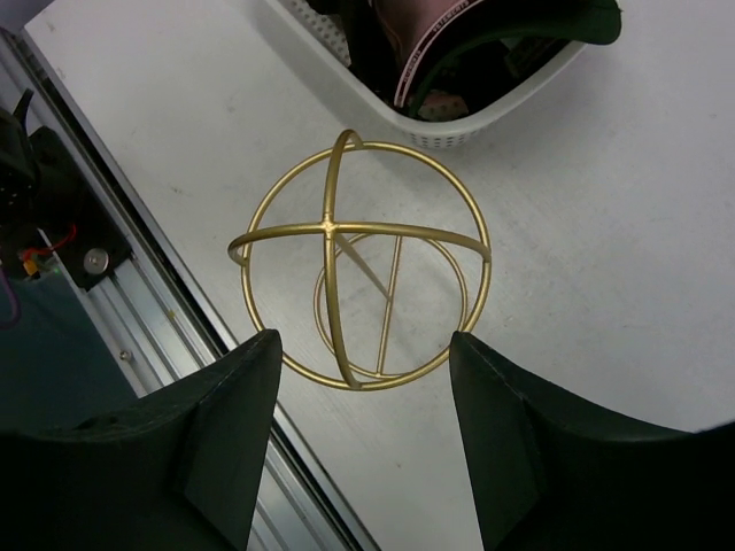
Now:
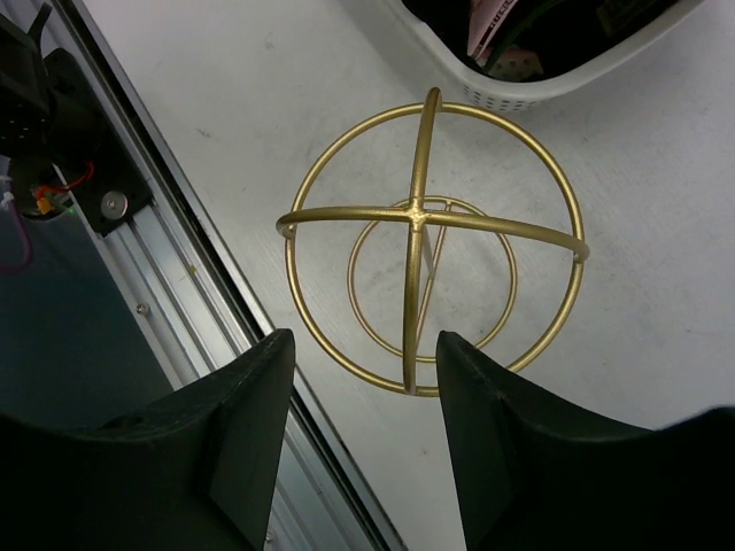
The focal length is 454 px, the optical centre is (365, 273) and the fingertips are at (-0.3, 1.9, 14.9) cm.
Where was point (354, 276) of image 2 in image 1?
[320, 305]
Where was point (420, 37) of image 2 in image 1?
[357, 92]
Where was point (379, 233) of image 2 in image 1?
[340, 265]
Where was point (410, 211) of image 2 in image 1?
[323, 224]
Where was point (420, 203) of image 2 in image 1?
[331, 217]
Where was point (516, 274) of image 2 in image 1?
[465, 290]
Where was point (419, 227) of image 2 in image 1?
[332, 236]
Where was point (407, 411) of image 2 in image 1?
[377, 428]
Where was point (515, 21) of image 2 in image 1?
[425, 72]
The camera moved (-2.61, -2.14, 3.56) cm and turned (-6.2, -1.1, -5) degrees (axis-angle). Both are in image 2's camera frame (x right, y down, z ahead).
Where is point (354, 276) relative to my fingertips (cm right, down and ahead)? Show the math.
Same point in image 1: (320, 305)
Lens distortion: small
With the camera's turn undone = (320, 305) rotated by (6.2, 1.1, 5) degrees = (328, 252)
Parallax in x = 328 − 354 = -26 px
Pixels from centre = 328 − 365 = -37 px
Depth = (focal length × move right − pixels from centre × move ahead) ÷ parallax = (454 × (-2.61) − (-37) × 3.56) ÷ (-26) = (-1184.94 − (-131.72)) ÷ (-26) = -1053.22 ÷ (-26) = 40.5 cm
Right of the camera = (x − centre x) × depth ÷ focal length = (354 − 365) × 40.5 ÷ 454 = -1.0 cm
Down from the camera = (y − centre y) × depth ÷ focal length = (276 − 273) × 40.5 ÷ 454 = 0.3 cm
Offset = (right, down, depth) − fingertips = (-1.0, 0.3, 40.5) − (-0.3, 1.9, 14.9) = (-0.7, -1.6, 25.6) cm
Would the fingertips close on that exact spot? no
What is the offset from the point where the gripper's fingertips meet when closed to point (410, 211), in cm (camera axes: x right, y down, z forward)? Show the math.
Same point in image 1: (323, 224)
Lens distortion: small
With the camera's turn undone = (323, 224) rotated by (6.2, 1.1, 5) degrees = (338, 171)
Parallax in x = 338 − 410 = -72 px
Pixels from centre = 338 − 365 = -27 px
Depth = (focal length × move right − pixels from centre × move ahead) ÷ parallax = (454 × (-2.61) − (-27) × 3.56) ÷ (-72) = (-1184.94 − (-96.12)) ÷ (-72) = -1088.82 ÷ (-72) = 15.1 cm
Right of the camera = (x − centre x) × depth ÷ focal length = (410 − 365) × 15.1 ÷ 454 = 1.5 cm
Down from the camera = (y − centre y) × depth ÷ focal length = (211 − 273) × 15.1 ÷ 454 = -2.1 cm
Offset = (right, down, depth) − fingertips = (1.5, -2.1, 15.1) − (-0.3, 1.9, 14.9) = (1.8, -4.0, 0.2) cm
Would the fingertips close on that exact spot? no
